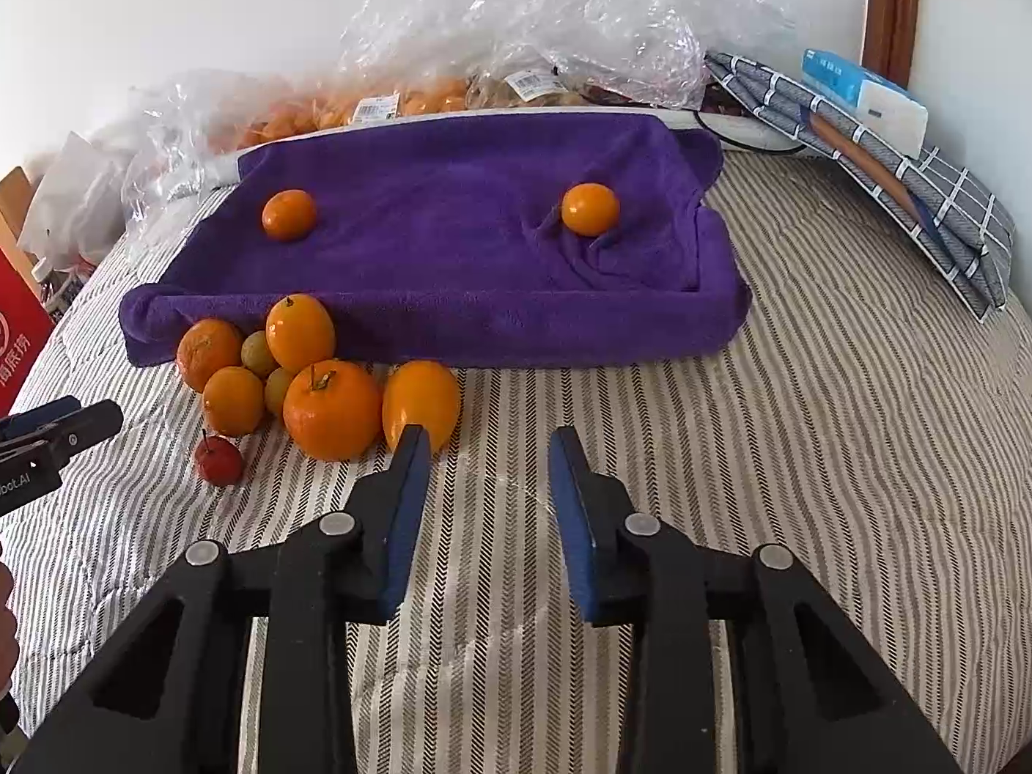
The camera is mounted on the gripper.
Input: Which is smaller in the real world: the small red fruit @ <218, 460> or the smaller orange @ <588, 209>?
Output: small red fruit
Input: Relative to the yellow-orange fruit @ <424, 402>, tell me if the smaller orange @ <588, 209> is right or left in the image.
Output: right
Input: Horizontally in the photo, is the path from the smaller orange @ <588, 209> to the mandarin @ <288, 215> to the right or to the left?
Output: left
Input: What should the robot do to move the small red fruit @ <218, 460> to where the smaller orange @ <588, 209> is? Give the distances along the camera's left/right, up/down and forward/back. Give it in m.
Output: right by 0.176, then up by 0.125, then forward by 0.072
